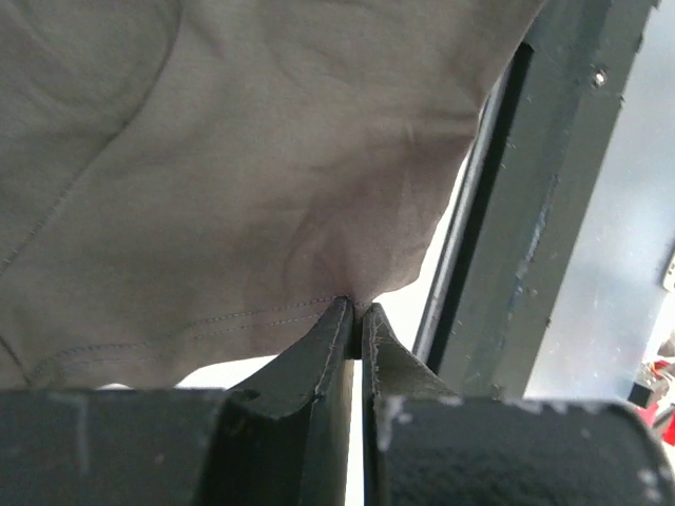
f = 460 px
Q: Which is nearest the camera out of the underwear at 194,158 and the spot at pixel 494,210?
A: underwear at 194,158
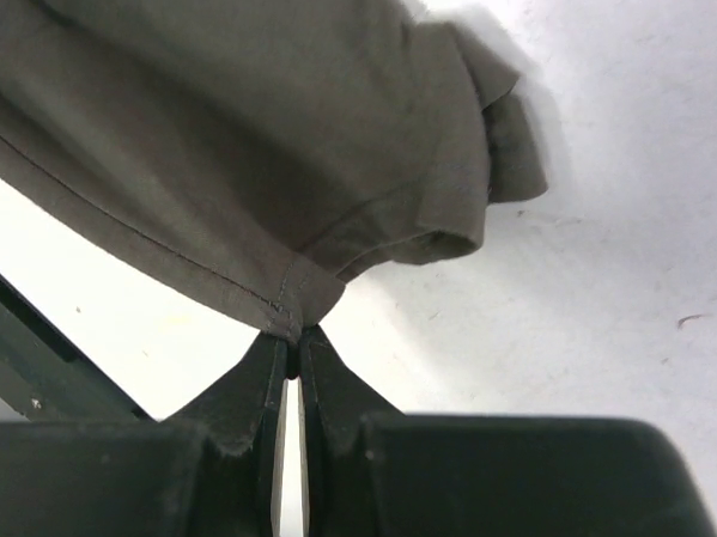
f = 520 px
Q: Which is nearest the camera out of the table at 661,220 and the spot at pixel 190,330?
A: table at 661,220
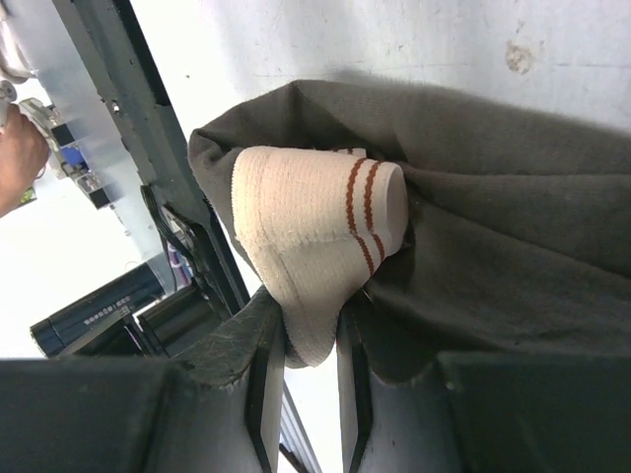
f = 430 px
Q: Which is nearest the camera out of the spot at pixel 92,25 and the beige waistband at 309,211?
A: beige waistband at 309,211
